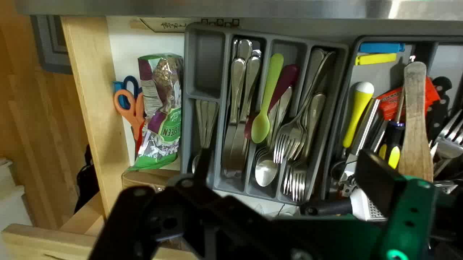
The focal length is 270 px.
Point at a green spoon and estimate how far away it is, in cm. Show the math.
Location: (261, 124)
Edge pixels: (257, 143), (276, 53)
Span in the image = sqrt((276 - 257)^2 + (143 - 53)^2) = 92 px
Real span: about 15.9 cm
Depth = focal length * real span / span in the image = 270 * 15.9 / 92 = 46.7 cm
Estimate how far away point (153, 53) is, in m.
0.497
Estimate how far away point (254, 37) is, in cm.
43.0
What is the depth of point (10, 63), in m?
1.615
